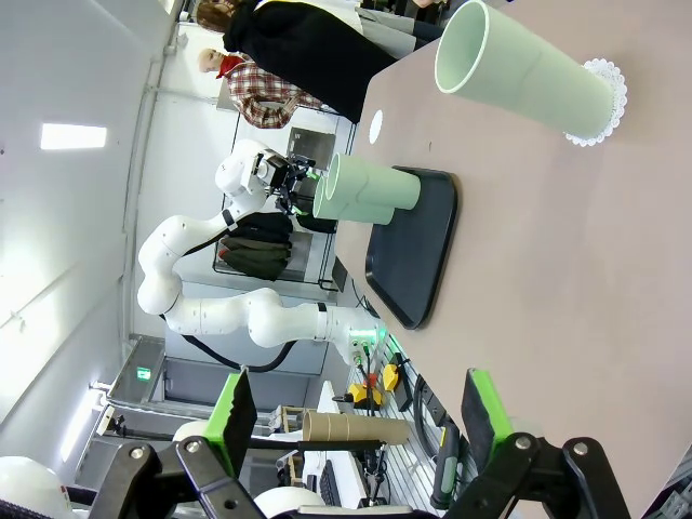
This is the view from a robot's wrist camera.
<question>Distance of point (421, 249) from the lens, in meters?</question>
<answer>~0.656 meters</answer>
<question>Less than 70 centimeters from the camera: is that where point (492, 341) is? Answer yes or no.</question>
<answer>yes</answer>
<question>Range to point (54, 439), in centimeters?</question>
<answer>~242.1 centimeters</answer>
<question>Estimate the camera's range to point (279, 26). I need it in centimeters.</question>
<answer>~168.7 centimeters</answer>
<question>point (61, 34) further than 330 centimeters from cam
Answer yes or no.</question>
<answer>no</answer>
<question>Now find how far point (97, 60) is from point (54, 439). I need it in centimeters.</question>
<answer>~319.2 centimeters</answer>
